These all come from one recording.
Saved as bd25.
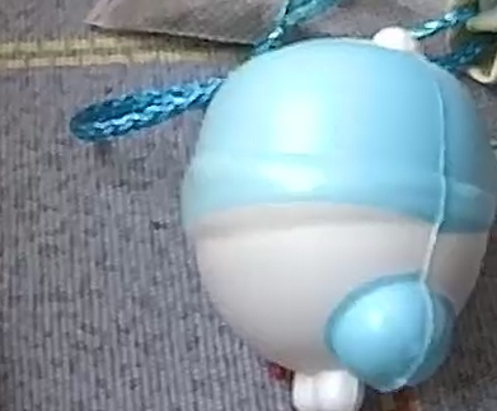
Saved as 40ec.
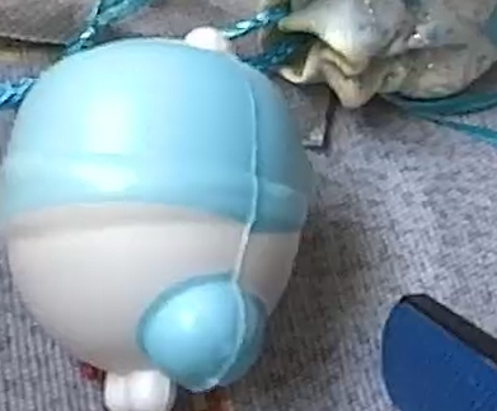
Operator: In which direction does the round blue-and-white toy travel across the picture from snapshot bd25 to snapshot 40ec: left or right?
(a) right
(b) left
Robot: b
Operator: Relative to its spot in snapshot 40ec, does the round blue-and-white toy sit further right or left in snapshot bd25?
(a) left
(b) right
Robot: b
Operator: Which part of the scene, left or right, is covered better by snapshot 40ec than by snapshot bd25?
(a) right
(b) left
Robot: a
